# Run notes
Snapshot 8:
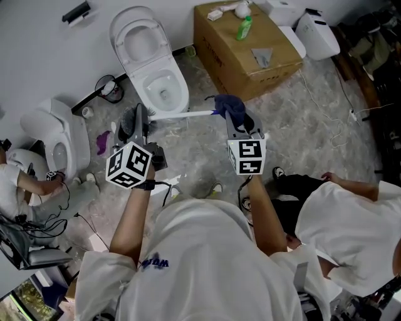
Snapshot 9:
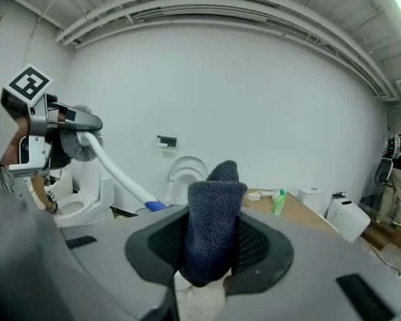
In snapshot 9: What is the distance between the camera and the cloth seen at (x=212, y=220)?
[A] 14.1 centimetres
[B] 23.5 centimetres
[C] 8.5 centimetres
C

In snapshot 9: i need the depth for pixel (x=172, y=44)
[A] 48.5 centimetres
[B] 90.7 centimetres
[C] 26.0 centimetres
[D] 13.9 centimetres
B

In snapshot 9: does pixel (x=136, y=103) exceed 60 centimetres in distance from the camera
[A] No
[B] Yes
B

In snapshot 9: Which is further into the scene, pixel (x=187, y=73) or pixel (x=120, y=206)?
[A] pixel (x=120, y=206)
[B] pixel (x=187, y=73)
A

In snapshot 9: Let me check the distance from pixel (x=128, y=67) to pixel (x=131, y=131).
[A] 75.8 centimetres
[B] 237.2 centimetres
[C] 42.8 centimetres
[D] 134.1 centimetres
A

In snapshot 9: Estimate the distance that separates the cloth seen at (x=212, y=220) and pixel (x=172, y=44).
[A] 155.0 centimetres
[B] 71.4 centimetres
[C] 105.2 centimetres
A

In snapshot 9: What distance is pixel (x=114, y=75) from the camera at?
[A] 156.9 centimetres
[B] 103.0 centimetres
B

